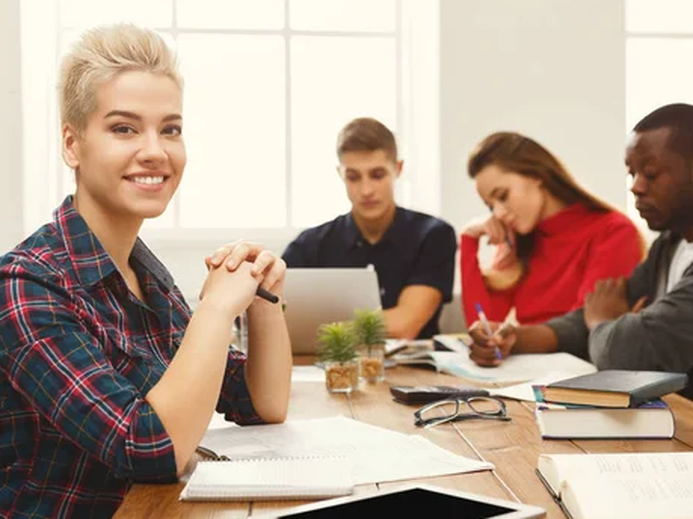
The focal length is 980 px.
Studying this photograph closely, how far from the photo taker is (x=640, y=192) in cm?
223

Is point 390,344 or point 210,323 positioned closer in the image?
point 210,323

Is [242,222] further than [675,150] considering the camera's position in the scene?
Yes

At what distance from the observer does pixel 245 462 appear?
4.00ft

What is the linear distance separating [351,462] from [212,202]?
3210 mm

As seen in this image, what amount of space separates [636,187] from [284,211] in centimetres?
235

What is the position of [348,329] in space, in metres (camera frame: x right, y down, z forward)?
(0.00, 0.14, 1.93)

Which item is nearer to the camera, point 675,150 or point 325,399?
point 325,399

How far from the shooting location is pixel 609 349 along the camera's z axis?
2.12 m

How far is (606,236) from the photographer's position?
10.2 ft

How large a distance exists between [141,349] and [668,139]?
1.36m

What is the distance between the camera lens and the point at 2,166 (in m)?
3.99

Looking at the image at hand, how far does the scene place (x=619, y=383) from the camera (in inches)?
57.2

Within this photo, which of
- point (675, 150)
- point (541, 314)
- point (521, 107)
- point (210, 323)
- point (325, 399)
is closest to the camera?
point (210, 323)

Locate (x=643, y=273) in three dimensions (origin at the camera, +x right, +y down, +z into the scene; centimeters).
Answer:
(76, 4, 252)

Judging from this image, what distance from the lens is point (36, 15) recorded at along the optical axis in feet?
13.6

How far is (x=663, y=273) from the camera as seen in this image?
8.00 feet

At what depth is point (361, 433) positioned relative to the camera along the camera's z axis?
4.78ft

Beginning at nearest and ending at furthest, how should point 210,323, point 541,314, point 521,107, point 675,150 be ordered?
point 210,323 → point 675,150 → point 541,314 → point 521,107

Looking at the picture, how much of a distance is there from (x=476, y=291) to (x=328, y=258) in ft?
1.82

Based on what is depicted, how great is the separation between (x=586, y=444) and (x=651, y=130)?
1.07m

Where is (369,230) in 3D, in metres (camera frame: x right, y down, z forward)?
(0.08, -0.11, 3.54)

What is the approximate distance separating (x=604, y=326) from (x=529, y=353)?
30 centimetres
